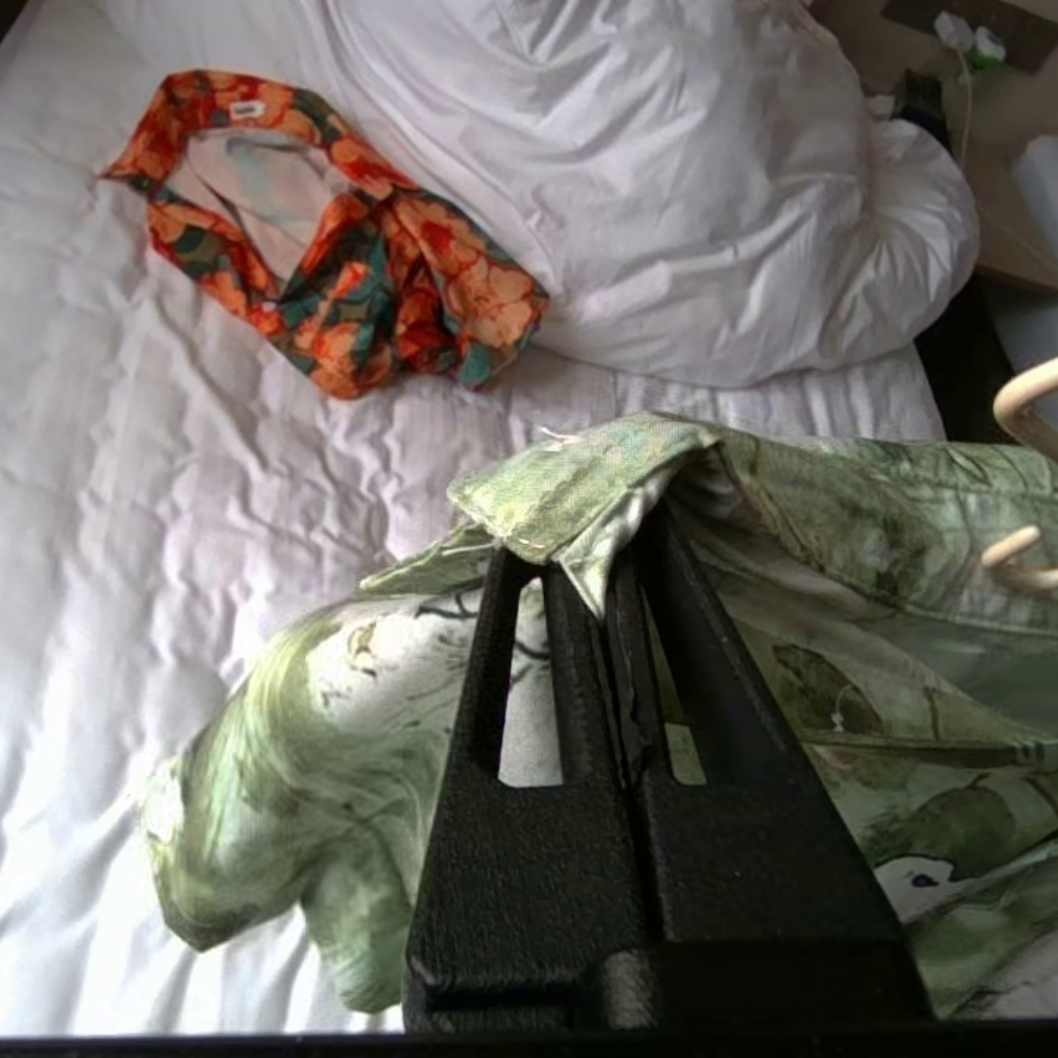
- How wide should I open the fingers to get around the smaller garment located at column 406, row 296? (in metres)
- 0.210 metres
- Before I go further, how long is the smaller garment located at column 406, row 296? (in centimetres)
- 45.0 centimetres
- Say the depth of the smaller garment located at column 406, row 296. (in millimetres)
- 885 millimetres
